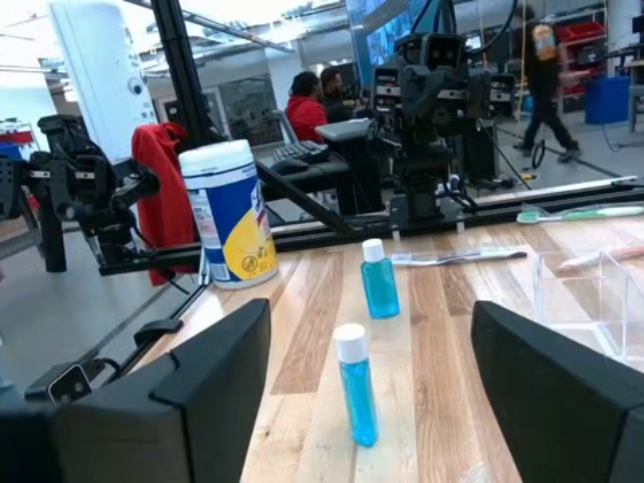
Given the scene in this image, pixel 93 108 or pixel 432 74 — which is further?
pixel 93 108

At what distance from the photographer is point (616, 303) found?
1.434ft

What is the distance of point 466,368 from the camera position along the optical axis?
0.391 meters

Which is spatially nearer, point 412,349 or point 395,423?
point 395,423

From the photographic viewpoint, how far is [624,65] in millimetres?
4818

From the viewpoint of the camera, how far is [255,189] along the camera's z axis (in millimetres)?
651

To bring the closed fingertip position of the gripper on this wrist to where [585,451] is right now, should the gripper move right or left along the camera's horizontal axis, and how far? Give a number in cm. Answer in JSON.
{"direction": "right", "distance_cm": 2.7}

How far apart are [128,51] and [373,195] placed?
3878 mm

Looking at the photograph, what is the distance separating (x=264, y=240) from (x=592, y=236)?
1.547ft

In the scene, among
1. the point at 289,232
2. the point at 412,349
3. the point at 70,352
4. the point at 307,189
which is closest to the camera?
the point at 412,349

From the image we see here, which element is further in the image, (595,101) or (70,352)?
(595,101)

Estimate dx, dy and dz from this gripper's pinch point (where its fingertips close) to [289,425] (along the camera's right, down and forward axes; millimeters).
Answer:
(-40, 136, 256)

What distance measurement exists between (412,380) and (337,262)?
325 mm

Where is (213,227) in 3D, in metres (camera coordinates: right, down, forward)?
(-0.157, -0.020, 0.639)

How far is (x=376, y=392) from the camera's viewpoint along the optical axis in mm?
384

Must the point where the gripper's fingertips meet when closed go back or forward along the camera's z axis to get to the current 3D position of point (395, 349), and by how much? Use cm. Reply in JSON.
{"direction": "forward", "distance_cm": 33.2}

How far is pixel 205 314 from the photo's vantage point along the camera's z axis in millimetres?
604

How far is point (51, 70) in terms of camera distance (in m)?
5.264

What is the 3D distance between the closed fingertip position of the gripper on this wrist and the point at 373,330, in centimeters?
38.5

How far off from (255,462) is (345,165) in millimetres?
962

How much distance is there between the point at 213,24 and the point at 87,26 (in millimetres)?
1510

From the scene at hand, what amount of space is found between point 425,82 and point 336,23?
5.137m

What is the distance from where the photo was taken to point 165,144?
1.911m

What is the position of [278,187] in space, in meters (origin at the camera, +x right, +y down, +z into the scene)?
(-0.076, -0.094, 0.763)

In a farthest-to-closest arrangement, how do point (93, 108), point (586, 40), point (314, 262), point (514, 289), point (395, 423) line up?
point (586, 40) → point (93, 108) → point (314, 262) → point (514, 289) → point (395, 423)

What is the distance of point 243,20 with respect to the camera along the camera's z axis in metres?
5.042

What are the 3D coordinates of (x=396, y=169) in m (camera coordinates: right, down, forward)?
(0.125, -0.120, 0.731)
